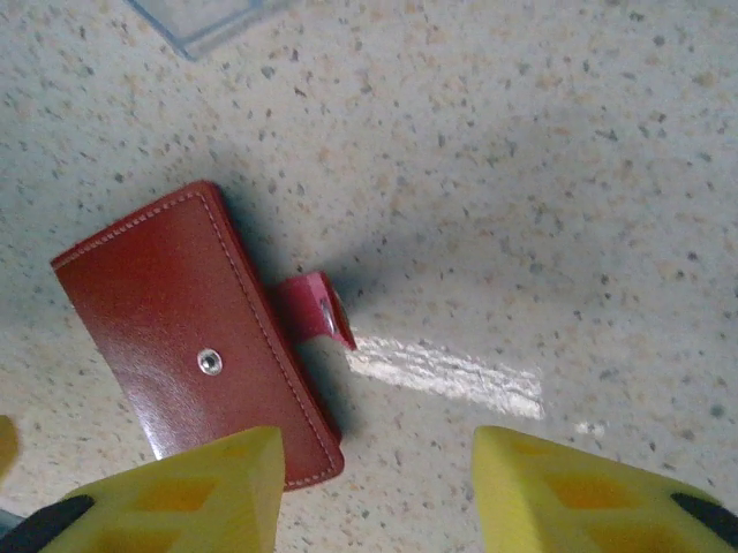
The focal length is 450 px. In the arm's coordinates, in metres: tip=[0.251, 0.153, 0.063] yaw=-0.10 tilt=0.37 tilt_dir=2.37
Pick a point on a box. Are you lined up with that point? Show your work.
Box: at (202, 21)
Spot straight below the gripper: (425, 351)
Gap right in the image ≈ -0.071 m
Gap up in the image ≈ 0.102 m
Image right, in the arm's axes = (cos(yaw), sin(yaw)) = (cos(-0.10), sin(-0.10)) = (0.995, -0.100)
Image up, in the arm's axes = (-sin(yaw), cos(yaw)) = (0.100, 0.995)
Move = gap right · image right + gap up · image up = -0.071 · (0.995, -0.100) + 0.102 · (0.100, 0.995) = (-0.060, 0.109) m
Target = tip + move = (0.251, 0.153) + (-0.060, 0.109) = (0.191, 0.262) m
Distance to move = √((-0.060)² + 0.109²) = 0.124 m
Lined up (within 0.02 m)? 0.124 ≥ 0.02, so no
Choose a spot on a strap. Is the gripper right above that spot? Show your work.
Strap: at (311, 309)
Spot straight below the gripper: (425, 351)
Gap right in the image ≈ -0.036 m
Gap up in the image ≈ 0.014 m
Image right, in the arm's axes = (cos(yaw), sin(yaw)) = (cos(-0.10), sin(-0.10)) = (0.995, -0.100)
Image up, in the arm's axes = (-sin(yaw), cos(yaw)) = (0.100, 0.995)
Move = gap right · image right + gap up · image up = -0.036 · (0.995, -0.100) + 0.014 · (0.100, 0.995) = (-0.034, 0.018) m
Target = tip + move = (0.251, 0.153) + (-0.034, 0.018) = (0.217, 0.171) m
Distance to move = √((-0.034)² + 0.018²) = 0.038 m
Lined up (within 0.02 m)? 0.038 ≥ 0.02, so no
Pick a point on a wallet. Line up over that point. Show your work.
Wallet: at (196, 346)
Spot straight below the gripper: (425, 351)
Gap right in the image ≈ -0.073 m
Gap up in the image ≈ 0.001 m
Image right, in the arm's axes = (cos(yaw), sin(yaw)) = (cos(-0.10), sin(-0.10)) = (0.995, -0.100)
Image up, in the arm's axes = (-sin(yaw), cos(yaw)) = (0.100, 0.995)
Move = gap right · image right + gap up · image up = -0.073 · (0.995, -0.100) + 0.001 · (0.100, 0.995) = (-0.073, 0.008) m
Target = tip + move = (0.251, 0.153) + (-0.073, 0.008) = (0.178, 0.161) m
Distance to move = √((-0.073)² + 0.008²) = 0.073 m
Lined up before moving (within 0.02 m)? 0.073 ≥ 0.02, so no
